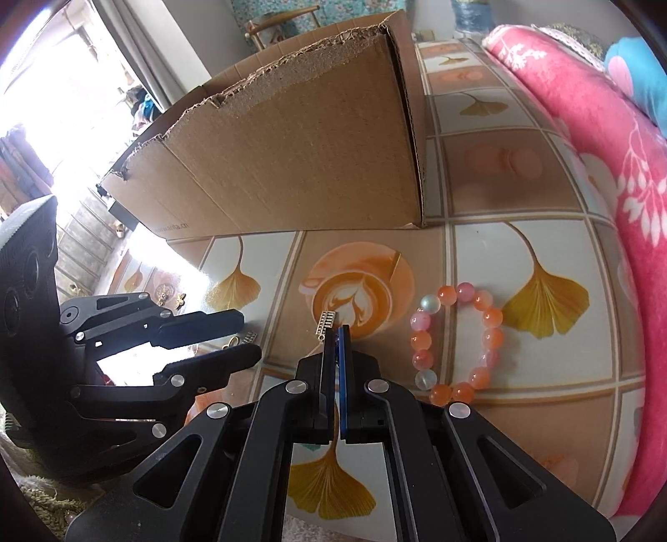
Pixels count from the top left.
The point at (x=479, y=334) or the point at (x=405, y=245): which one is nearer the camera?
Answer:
The point at (x=479, y=334)
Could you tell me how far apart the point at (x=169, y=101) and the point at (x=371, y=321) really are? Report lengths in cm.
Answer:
185.9 centimeters
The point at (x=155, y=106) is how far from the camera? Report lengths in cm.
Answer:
110.6 centimeters
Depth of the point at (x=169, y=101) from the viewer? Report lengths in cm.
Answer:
108.0 centimeters
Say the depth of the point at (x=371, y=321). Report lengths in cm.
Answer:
12.7 centimeters
